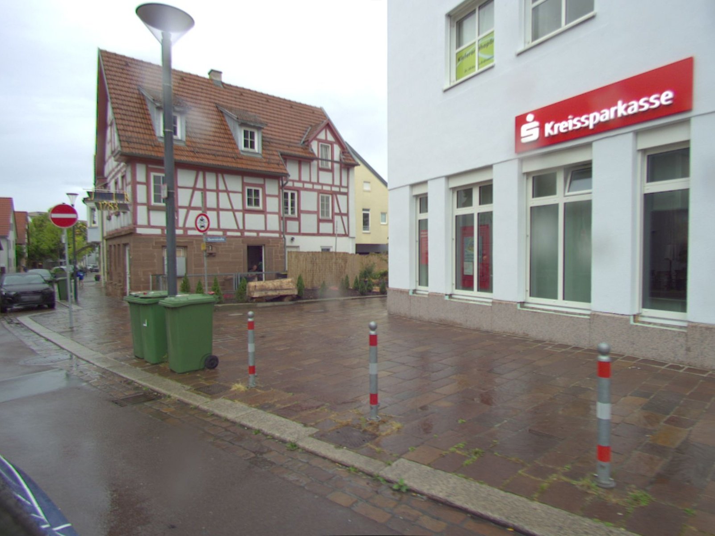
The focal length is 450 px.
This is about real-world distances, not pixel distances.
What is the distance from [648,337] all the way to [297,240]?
18.9 metres

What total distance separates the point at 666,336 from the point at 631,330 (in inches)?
19.8

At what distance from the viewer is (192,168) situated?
1879cm

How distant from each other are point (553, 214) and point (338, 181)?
17.9 meters

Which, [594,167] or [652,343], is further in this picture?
[594,167]

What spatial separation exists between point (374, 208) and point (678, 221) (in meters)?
33.5

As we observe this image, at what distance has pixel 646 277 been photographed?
6.21 metres

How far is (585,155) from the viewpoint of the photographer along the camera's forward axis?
22.9 ft

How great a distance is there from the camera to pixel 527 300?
8.22 m

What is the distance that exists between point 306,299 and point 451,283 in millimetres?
7005

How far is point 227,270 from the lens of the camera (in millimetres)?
19732

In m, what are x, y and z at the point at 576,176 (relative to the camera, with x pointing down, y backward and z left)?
(-1.55, -7.56, -3.81)

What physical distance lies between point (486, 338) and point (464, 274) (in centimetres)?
182

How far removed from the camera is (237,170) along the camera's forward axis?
1982 centimetres

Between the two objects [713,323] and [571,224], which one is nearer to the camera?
[713,323]

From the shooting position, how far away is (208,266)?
19.2 meters

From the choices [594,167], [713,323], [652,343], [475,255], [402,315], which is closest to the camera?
[713,323]

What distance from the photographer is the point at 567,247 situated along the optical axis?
7517 mm

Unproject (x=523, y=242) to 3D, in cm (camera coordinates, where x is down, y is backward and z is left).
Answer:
(-46, -811, -307)

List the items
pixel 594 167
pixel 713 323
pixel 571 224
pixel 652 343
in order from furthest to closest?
pixel 571 224 > pixel 594 167 > pixel 652 343 > pixel 713 323

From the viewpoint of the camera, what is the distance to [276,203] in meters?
21.2

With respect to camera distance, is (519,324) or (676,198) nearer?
(676,198)

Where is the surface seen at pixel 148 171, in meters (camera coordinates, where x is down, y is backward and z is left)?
(-3.62, -17.68, 8.08)
